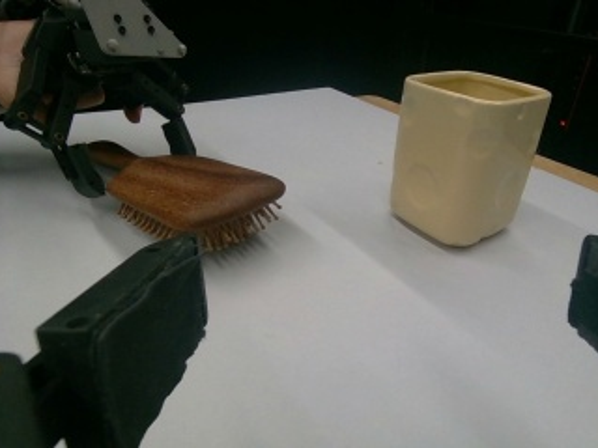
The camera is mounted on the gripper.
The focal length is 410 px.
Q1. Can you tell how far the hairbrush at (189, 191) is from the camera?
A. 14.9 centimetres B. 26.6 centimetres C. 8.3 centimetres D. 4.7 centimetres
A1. B. 26.6 centimetres

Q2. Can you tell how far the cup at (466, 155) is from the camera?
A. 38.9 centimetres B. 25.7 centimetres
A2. B. 25.7 centimetres

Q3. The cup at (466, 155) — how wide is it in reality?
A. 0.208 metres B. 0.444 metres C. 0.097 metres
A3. C. 0.097 metres

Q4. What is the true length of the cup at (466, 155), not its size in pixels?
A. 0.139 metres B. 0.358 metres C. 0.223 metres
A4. A. 0.139 metres

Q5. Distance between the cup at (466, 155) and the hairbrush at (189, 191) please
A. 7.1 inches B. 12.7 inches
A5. A. 7.1 inches

